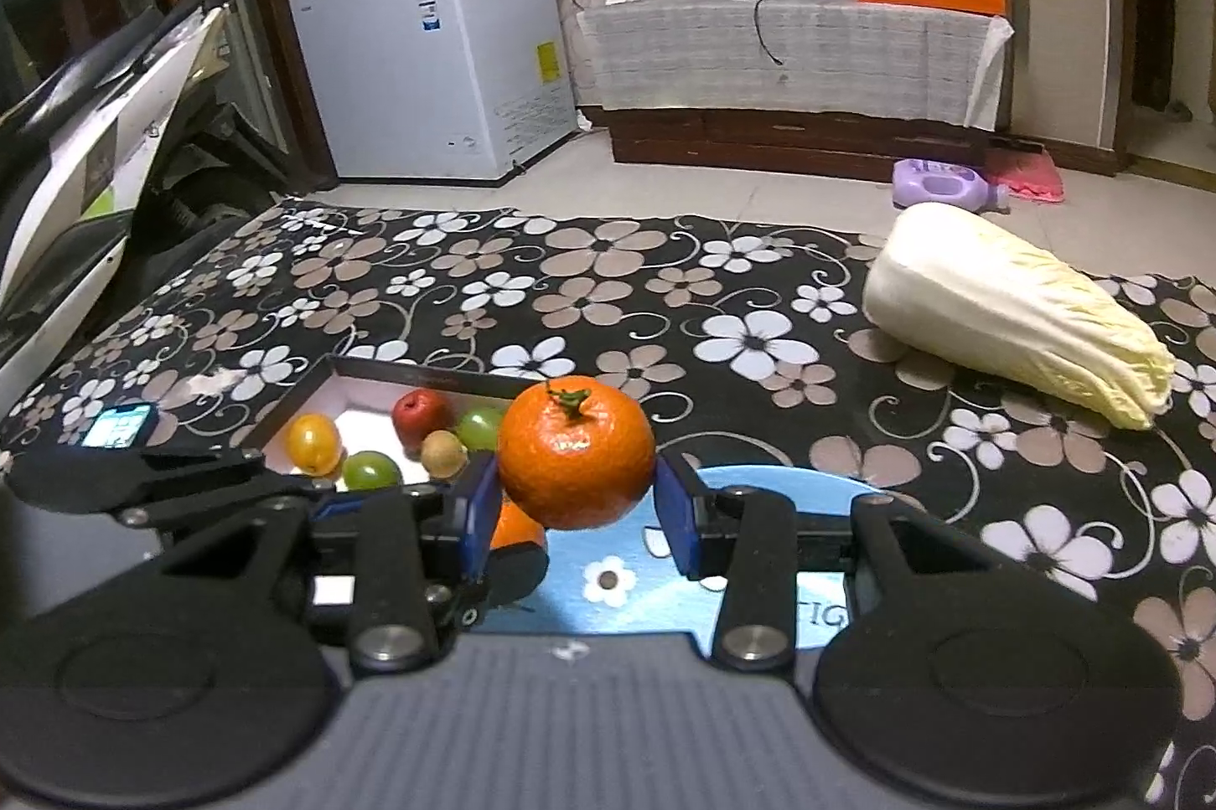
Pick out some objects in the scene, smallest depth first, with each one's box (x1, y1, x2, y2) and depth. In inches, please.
blue plate: [482, 465, 874, 654]; 9.7 in
green fruit: [341, 451, 402, 491]; 11.9 in
brown round fruit: [419, 431, 468, 479]; 12.4 in
green fruit: [454, 407, 503, 451]; 12.8 in
red apple: [391, 388, 453, 455]; 13.0 in
fruit tray: [243, 357, 530, 484]; 15.0 in
smartphone: [81, 402, 158, 448]; 15.6 in
purple plastic bottle: [893, 158, 1008, 213]; 54.7 in

